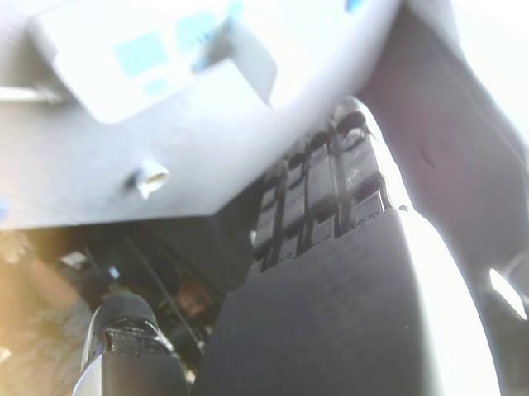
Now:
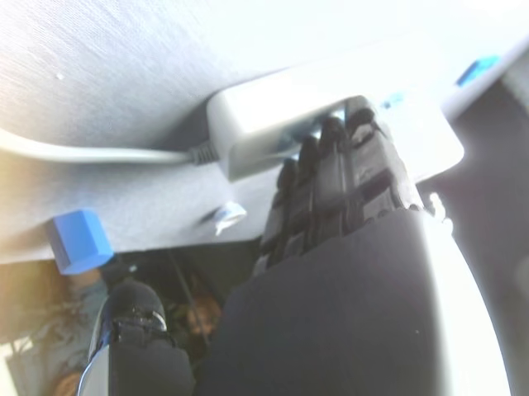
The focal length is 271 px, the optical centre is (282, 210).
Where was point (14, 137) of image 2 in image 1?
out of view
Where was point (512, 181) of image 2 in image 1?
[440, 105]
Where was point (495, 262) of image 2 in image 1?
[439, 187]
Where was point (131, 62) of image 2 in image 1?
out of view
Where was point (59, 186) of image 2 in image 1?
out of view
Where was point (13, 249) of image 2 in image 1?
out of view
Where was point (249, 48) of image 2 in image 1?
out of view
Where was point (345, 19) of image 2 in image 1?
out of view
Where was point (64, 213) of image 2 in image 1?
out of view
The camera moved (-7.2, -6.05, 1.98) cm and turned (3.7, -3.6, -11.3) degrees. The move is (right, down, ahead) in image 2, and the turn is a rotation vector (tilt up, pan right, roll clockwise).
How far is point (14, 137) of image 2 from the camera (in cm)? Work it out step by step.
Same point in image 1: out of view, so can't triangulate
Depth ≈ 10.7 cm
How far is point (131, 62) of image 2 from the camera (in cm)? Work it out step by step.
Same point in image 1: out of view, so can't triangulate
Depth ≈ 10.7 cm
